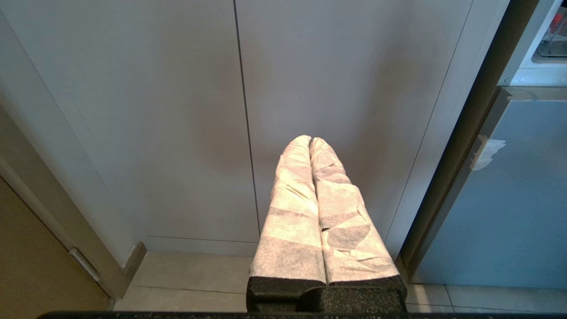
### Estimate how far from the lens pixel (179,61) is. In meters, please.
0.659

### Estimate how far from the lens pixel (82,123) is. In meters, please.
0.788

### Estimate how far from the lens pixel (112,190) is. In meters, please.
0.974

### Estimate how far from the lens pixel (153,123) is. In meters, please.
0.779

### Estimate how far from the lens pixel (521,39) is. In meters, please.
0.572

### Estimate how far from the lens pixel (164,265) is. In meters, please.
1.186

